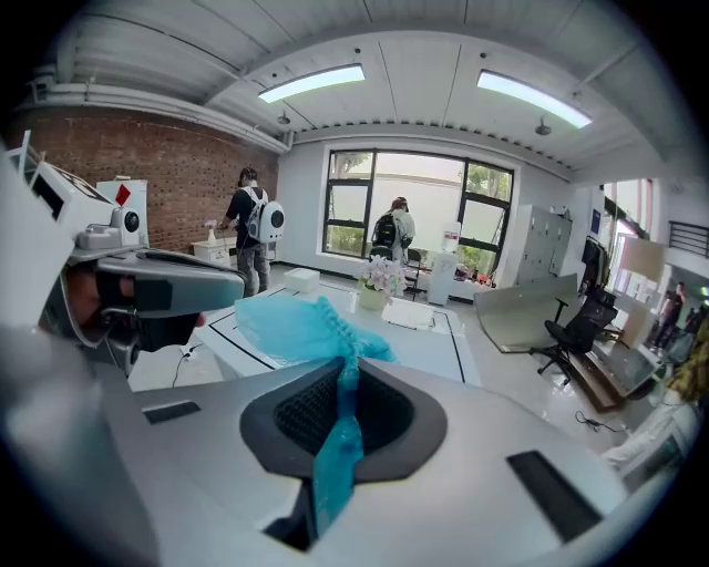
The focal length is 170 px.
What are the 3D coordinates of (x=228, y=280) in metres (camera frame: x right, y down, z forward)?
(-0.086, 0.001, 0.106)

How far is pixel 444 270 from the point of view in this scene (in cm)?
237.4

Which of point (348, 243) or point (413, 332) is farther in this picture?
point (348, 243)

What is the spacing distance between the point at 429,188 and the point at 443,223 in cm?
90.4

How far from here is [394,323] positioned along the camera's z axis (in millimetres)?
557

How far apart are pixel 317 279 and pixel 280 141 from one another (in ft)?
12.23

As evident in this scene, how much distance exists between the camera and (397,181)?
2.83 m

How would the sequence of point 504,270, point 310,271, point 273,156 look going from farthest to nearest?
point 273,156, point 504,270, point 310,271

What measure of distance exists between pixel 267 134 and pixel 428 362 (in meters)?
4.39

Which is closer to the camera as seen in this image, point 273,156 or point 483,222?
point 483,222

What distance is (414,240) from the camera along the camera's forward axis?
9.991 ft

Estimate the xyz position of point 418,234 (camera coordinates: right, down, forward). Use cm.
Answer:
(131.7, -86.3, 298.8)

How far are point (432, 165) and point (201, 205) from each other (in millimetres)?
3952

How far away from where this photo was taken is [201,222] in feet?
6.69

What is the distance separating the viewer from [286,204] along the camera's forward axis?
3399 mm

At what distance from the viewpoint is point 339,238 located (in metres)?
3.52

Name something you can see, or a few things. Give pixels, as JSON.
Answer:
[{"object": "blue trash", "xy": [300, 328]}]

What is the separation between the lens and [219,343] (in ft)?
1.20
